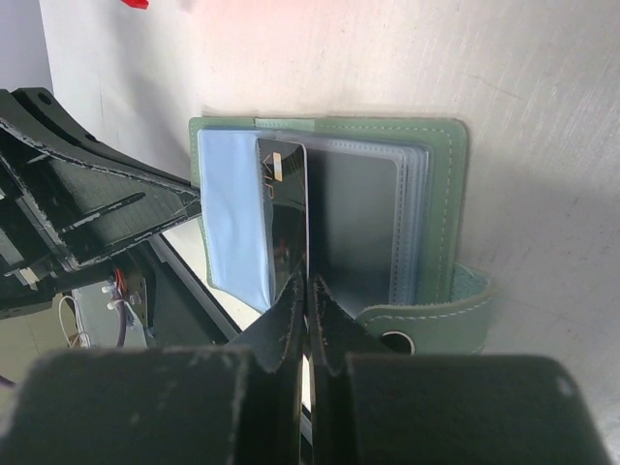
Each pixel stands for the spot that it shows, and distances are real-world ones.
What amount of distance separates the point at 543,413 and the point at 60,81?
0.596 metres

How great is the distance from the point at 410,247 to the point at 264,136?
8.0cm

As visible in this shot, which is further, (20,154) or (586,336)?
(20,154)

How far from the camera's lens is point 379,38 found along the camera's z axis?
4.67 inches

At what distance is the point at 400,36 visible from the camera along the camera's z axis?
11.3 centimetres

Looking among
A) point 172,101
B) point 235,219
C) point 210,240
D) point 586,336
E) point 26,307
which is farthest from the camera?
point 26,307

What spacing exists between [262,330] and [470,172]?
0.072 m

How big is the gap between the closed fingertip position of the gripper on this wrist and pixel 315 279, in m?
0.015

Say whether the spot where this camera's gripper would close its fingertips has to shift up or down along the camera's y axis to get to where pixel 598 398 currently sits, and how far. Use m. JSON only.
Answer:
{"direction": "down", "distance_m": 0.023}

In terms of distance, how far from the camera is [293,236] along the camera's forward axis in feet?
0.517

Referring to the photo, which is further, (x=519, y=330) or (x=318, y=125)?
(x=318, y=125)

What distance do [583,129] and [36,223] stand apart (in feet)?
0.797

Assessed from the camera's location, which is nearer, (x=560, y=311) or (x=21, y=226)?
(x=560, y=311)

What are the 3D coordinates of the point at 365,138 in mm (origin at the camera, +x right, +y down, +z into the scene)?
(19, -35, 132)

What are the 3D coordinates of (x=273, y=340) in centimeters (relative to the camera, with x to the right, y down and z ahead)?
(-0.8, 2.3, 8.3)

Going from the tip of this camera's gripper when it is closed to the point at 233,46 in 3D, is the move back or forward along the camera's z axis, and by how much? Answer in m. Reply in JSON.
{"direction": "forward", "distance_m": 0.028}

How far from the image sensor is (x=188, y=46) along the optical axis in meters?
0.209

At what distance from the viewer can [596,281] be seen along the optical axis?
90 mm

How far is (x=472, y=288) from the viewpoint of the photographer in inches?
4.46

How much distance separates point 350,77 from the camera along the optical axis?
131mm

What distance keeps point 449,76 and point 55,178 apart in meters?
0.207

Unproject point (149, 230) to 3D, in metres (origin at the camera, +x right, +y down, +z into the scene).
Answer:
(-0.094, -0.004, 0.220)

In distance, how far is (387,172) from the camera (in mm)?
123

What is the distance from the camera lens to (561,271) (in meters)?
0.095

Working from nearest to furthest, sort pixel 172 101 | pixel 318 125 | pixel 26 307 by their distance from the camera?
pixel 318 125 < pixel 172 101 < pixel 26 307

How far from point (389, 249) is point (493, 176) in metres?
0.040

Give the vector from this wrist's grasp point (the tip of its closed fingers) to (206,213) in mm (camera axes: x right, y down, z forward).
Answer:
(-57, -31, 61)
